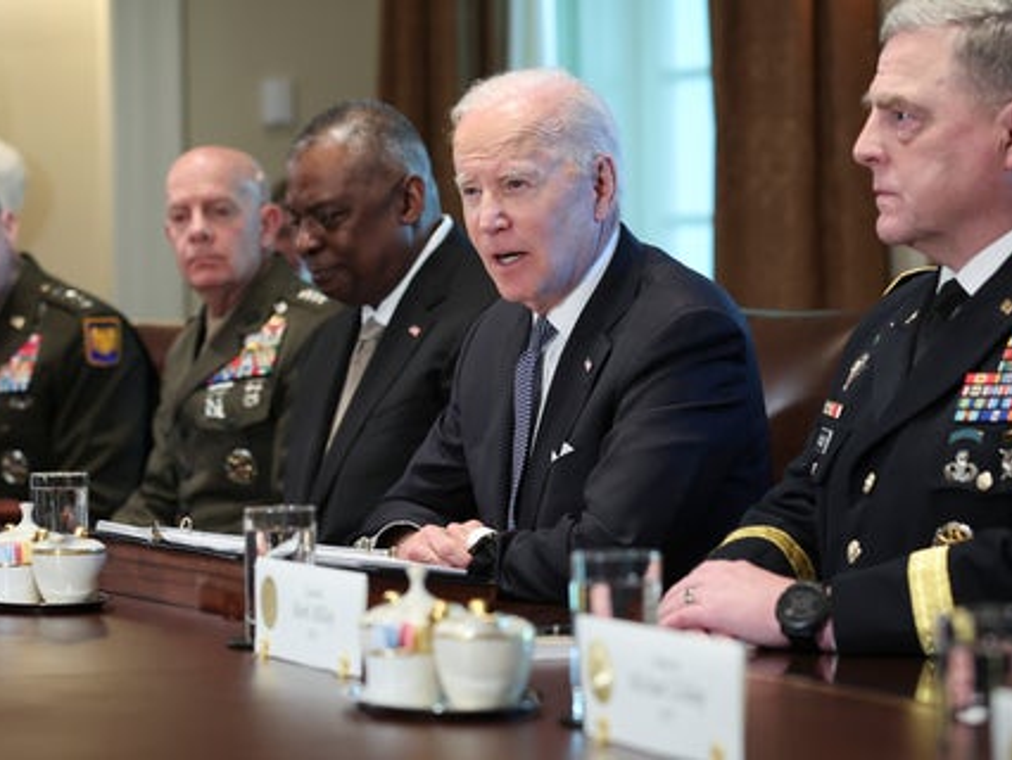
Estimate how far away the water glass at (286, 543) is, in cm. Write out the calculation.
Endpoints: (252, 505), (252, 647)
True size ≈ 15.3 cm
Size in pixels = 647 - 505 = 142 px
Focal length ≈ 2200 px
Distance from the camera = focal length · true size / size in pixels = 2200 · 15.3 / 142 = 237.0 cm
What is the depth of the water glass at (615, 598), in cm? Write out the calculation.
Endpoints: (580, 549), (580, 726)
True size ≈ 14.6 cm
Size in pixels = 726 - 549 = 177 px
Distance from the camera = focal length · true size / size in pixels = 2200 · 14.6 / 177 = 181.5 cm
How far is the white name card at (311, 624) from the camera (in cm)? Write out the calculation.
Endpoints: (311, 563), (311, 668)
True size ≈ 10.5 cm
Size in pixels = 668 - 563 = 105 px
Distance from the camera = focal length · true size / size in pixels = 2200 · 10.5 / 105 = 220.0 cm
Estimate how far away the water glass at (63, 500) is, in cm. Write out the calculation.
Endpoints: (59, 471), (59, 535)
True size ≈ 8.6 cm
Size in pixels = 535 - 471 = 64 px
Distance from the camera = focal length · true size / size in pixels = 2200 · 8.6 / 64 = 295.6 cm
